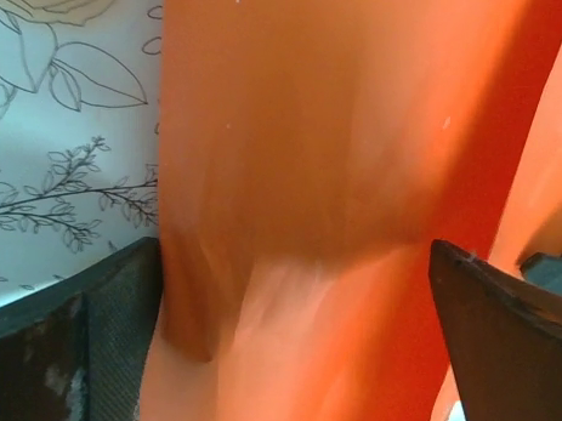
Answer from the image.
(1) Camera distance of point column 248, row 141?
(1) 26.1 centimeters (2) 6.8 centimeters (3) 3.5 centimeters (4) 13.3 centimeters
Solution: 4
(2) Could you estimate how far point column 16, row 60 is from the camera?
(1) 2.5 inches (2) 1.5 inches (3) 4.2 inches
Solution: 3
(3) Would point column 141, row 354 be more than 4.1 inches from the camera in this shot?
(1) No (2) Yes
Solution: 2
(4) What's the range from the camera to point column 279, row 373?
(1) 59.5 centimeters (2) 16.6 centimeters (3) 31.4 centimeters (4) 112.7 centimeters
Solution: 2
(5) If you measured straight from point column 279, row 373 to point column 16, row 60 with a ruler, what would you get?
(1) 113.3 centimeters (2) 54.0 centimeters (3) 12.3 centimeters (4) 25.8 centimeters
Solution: 3
